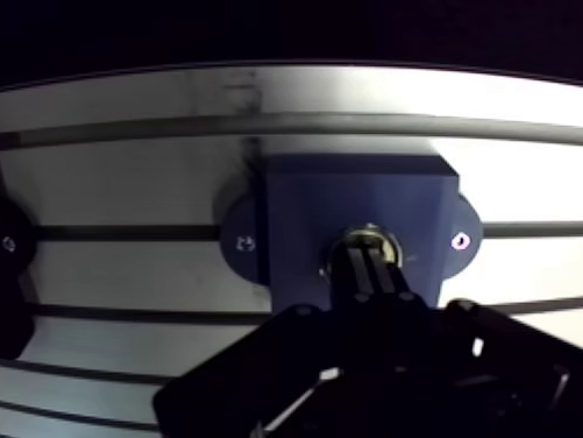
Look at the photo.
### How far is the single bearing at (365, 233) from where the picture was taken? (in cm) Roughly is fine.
I'd estimate 17 centimeters.

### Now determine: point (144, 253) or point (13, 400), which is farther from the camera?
Point (13, 400) is the farther one.

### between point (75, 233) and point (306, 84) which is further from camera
Point (75, 233) is more distant.

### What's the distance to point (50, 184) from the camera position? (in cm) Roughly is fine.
19 centimeters.

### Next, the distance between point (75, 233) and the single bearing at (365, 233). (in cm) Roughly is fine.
~14 centimeters

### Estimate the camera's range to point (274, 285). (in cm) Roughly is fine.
Estimated at 18 centimeters.

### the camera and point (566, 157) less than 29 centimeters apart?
yes

